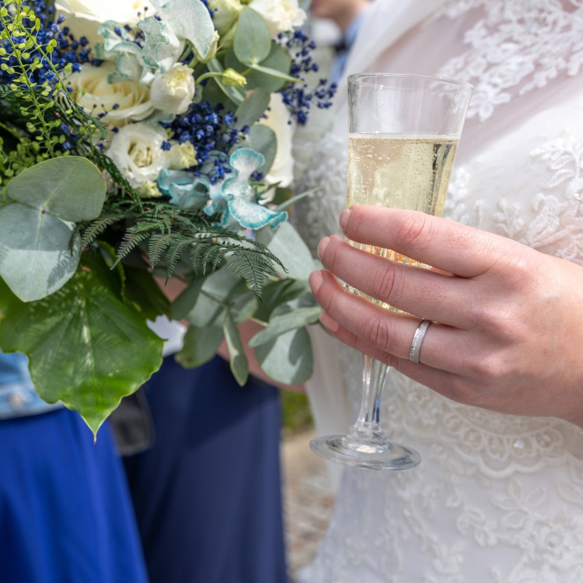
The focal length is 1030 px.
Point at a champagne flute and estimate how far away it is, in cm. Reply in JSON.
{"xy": [395, 178], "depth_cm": 45.7}
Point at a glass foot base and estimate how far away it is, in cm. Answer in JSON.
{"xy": [365, 452], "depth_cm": 49.9}
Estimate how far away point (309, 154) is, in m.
0.58
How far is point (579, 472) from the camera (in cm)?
51.3
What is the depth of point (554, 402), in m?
0.46
